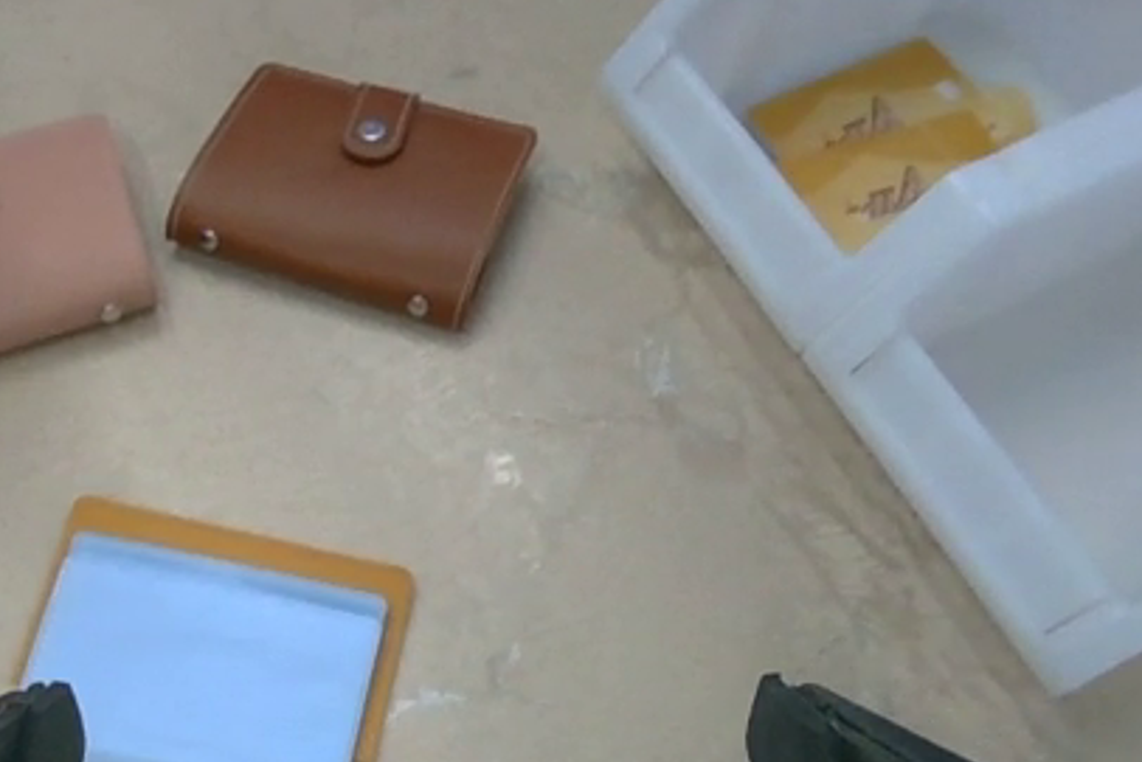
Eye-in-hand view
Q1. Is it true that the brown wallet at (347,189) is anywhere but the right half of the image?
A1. Yes

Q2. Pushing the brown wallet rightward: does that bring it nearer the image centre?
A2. Yes

